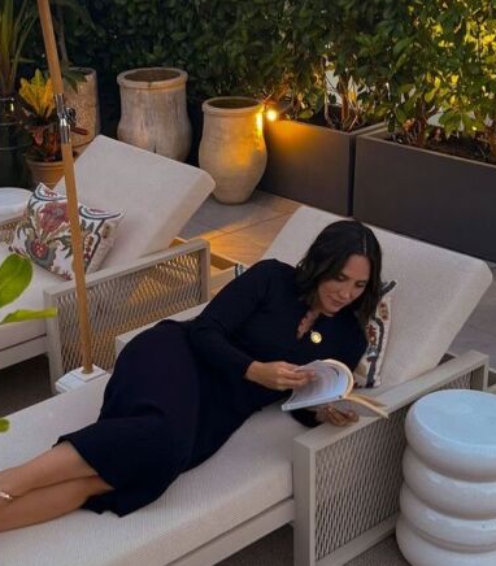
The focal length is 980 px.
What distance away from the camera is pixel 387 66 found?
5714mm

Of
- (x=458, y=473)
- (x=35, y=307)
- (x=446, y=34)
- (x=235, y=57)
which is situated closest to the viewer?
(x=458, y=473)

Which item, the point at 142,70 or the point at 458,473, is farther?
the point at 142,70

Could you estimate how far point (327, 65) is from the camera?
20.4ft

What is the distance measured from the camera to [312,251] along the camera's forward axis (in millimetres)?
3275

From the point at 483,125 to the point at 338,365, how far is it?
290cm

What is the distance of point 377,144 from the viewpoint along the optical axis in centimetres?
591

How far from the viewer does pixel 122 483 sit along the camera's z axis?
108 inches

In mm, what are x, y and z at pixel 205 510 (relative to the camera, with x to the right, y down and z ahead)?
(-120, 642, 2756)

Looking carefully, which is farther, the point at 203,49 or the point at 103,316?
the point at 203,49

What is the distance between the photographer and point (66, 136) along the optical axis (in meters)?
3.53

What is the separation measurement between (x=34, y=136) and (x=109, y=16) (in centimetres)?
139

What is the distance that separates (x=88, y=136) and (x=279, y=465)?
4468 millimetres

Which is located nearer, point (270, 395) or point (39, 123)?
point (270, 395)

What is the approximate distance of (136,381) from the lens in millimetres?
3056

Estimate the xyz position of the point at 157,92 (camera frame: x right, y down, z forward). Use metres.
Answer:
(-0.61, -1.28, 6.51)

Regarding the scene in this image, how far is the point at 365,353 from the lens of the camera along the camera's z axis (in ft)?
10.8

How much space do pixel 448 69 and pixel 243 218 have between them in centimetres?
166

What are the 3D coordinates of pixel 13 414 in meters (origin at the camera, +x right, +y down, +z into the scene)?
(-0.82, 0.46, 3.35)

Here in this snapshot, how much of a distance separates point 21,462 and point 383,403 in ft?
3.70

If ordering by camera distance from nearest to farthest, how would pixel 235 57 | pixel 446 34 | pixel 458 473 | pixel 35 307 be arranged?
1. pixel 458 473
2. pixel 35 307
3. pixel 446 34
4. pixel 235 57

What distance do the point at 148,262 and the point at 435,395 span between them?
1.45m

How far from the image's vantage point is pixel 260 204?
6.51 metres
